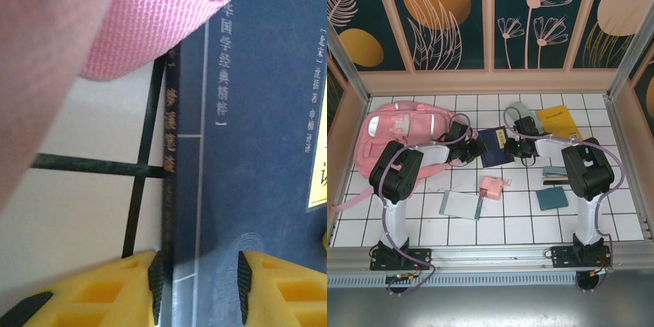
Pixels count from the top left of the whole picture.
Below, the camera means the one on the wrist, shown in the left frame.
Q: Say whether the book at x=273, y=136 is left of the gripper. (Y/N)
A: N
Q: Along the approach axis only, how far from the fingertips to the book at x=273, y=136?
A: 3 centimeters
